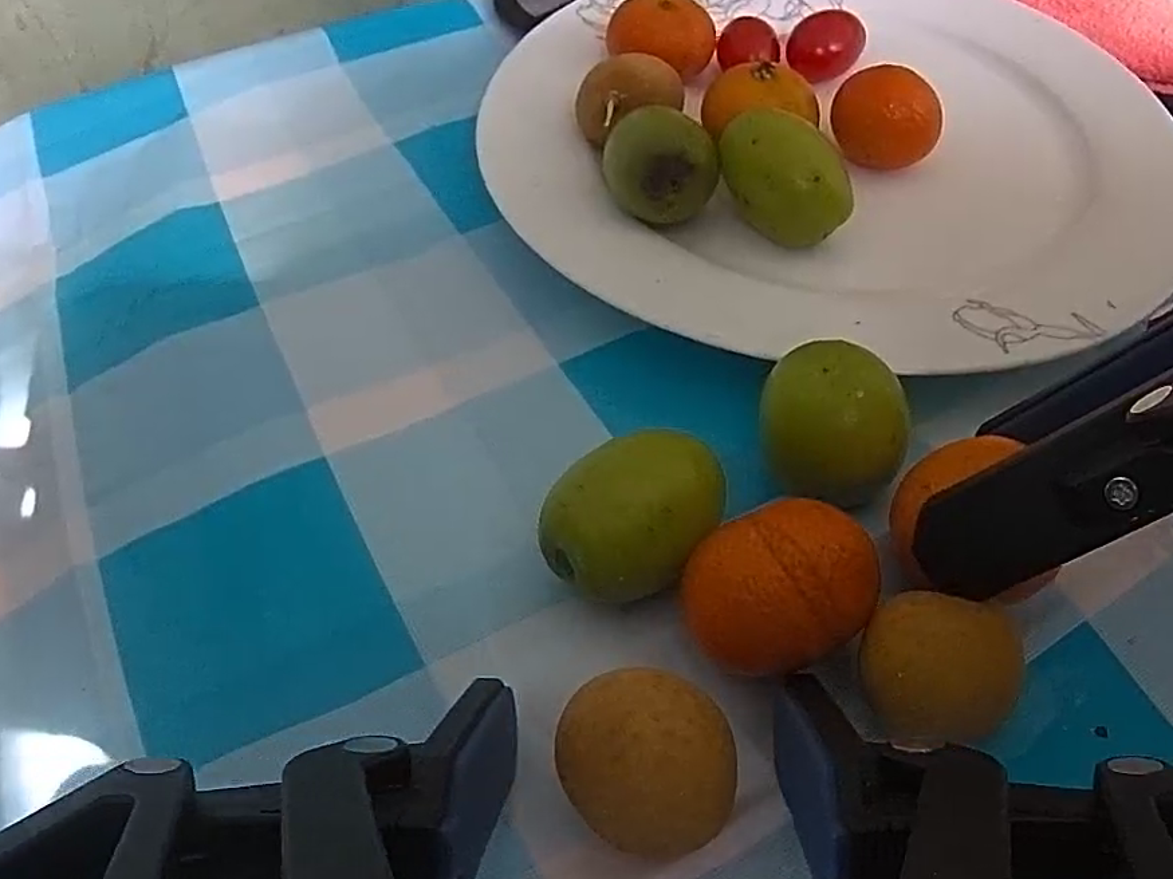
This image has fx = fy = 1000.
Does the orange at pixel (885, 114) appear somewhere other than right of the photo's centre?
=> No.
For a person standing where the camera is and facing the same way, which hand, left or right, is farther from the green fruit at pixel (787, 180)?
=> Left.
